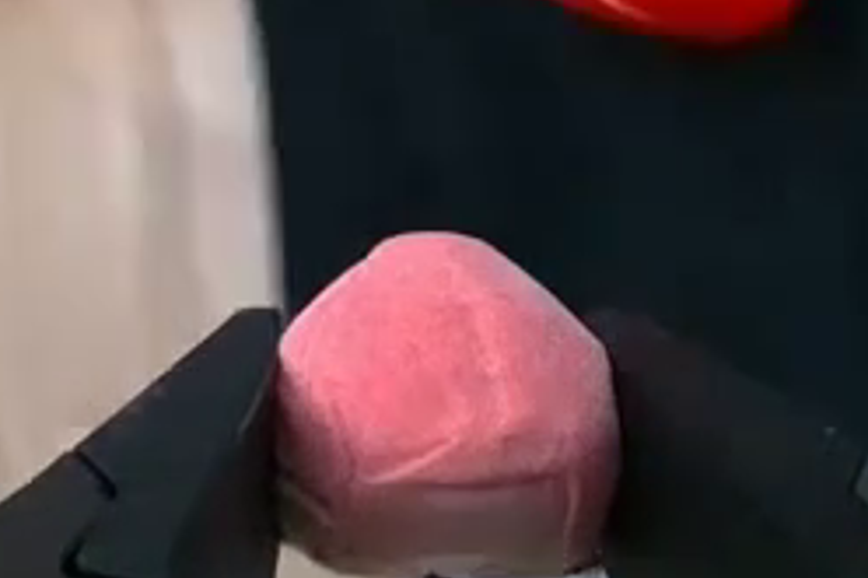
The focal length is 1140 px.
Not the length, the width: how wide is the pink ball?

Around 1.0 in, I'd say.

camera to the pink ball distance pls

3.4 in or so.

